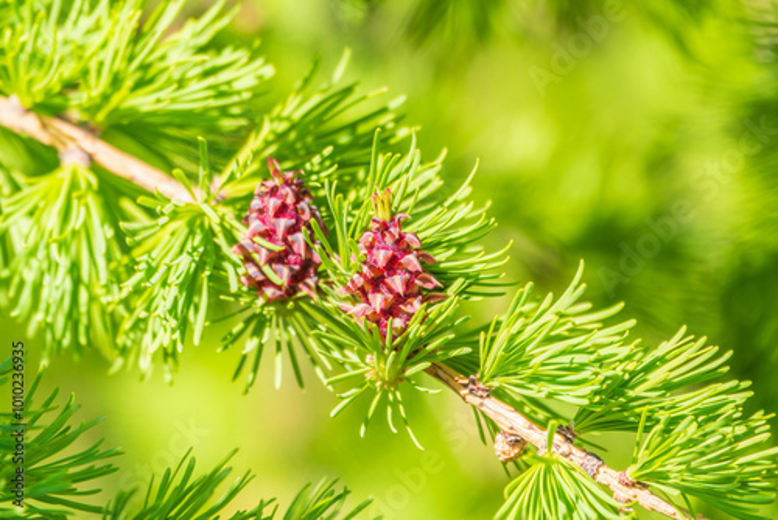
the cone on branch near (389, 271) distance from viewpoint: 186 mm
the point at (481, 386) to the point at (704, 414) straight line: 38 mm
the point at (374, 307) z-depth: 186 mm
